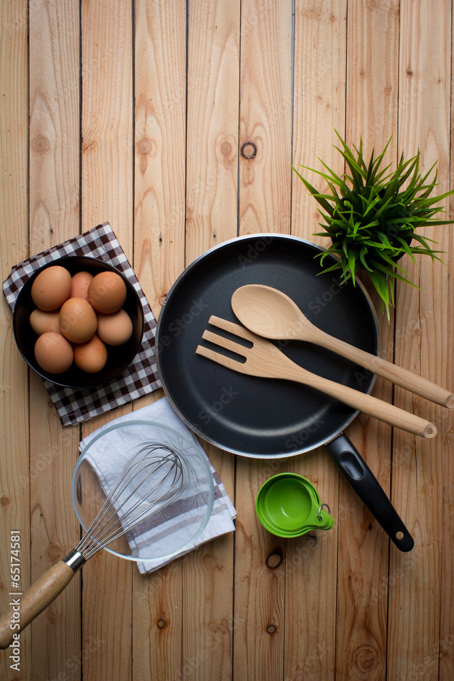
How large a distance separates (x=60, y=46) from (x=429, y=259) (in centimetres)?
67

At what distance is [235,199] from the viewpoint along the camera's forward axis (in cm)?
67

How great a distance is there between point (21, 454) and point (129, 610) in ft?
0.97

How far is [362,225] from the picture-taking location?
58cm

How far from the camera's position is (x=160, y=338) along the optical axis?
63cm

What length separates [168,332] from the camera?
65 centimetres

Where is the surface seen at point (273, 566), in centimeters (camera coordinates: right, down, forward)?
(7, 35, 66)

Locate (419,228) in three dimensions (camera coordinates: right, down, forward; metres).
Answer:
(0.31, -0.18, 0.68)

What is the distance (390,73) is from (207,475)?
0.69 m

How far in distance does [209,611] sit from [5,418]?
438 millimetres

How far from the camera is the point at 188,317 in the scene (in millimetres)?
658

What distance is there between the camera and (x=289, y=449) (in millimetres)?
659

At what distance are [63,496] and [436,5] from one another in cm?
98

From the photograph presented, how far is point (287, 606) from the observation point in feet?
2.18

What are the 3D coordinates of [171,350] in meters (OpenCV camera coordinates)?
(-0.09, 0.02, 0.66)

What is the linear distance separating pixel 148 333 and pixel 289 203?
30 cm

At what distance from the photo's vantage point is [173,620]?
655 mm

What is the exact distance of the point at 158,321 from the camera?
0.62 m
